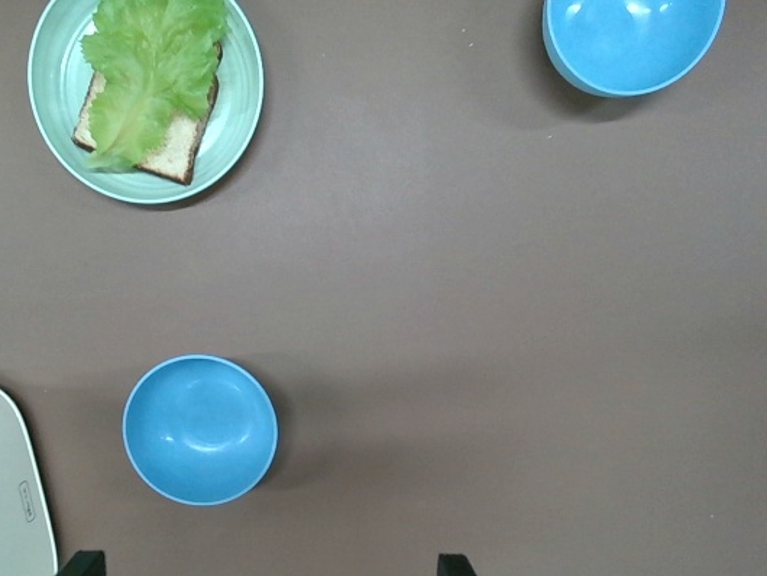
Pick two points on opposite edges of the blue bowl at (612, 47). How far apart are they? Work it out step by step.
Physical size ≈ 12.1 cm
Opposite edges: (547, 48), (708, 48)
Size in the image = 708 − 547 = 161 px
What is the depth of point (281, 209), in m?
0.506
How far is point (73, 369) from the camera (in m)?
0.533
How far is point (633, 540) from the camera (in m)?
0.546
